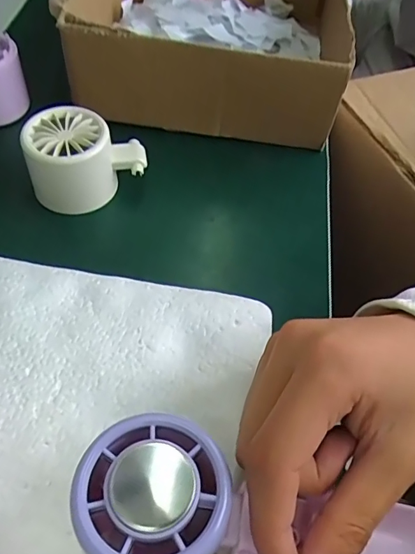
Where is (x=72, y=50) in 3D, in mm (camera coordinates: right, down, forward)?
(-91, -152, 322)

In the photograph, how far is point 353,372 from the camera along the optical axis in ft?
0.555

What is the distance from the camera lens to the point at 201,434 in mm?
176

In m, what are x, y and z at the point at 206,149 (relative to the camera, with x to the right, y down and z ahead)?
(-0.001, -0.097, 0.363)

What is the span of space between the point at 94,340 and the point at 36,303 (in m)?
0.042

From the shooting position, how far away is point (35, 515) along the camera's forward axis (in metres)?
0.203

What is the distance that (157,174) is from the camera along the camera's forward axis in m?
0.335

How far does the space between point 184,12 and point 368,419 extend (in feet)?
1.231

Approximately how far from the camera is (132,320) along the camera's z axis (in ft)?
0.864

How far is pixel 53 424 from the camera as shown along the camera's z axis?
227 millimetres

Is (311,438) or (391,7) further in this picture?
(391,7)

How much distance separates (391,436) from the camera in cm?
17.7

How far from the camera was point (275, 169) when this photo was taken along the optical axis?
365 millimetres

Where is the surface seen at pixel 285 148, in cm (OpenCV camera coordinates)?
(6.0, -9.9, 36.9)

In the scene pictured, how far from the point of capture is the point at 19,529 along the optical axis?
199mm

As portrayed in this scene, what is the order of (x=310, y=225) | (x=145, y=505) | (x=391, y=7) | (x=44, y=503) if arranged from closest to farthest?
(x=145, y=505) → (x=44, y=503) → (x=310, y=225) → (x=391, y=7)

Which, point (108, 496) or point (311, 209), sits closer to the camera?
point (108, 496)

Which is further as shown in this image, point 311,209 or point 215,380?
point 311,209

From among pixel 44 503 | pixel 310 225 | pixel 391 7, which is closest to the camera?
pixel 44 503

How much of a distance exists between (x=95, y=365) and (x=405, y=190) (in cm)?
27.5

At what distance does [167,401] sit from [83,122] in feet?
0.610

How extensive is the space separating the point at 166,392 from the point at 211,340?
0.038 meters

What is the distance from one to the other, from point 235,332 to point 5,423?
125 mm
